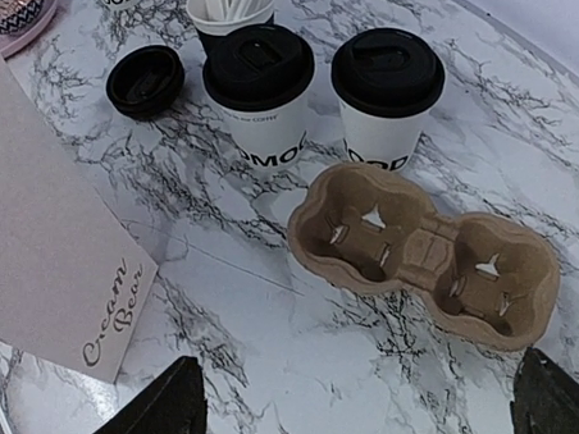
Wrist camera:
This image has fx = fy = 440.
Prompt: Which half of the photo would you search to find the black lid at x=387, y=73, right or left?
Response: right

Prompt: Is a rightward sweep from the image centre the one that risks meeting the black lid at x=387, y=73?
Response: yes

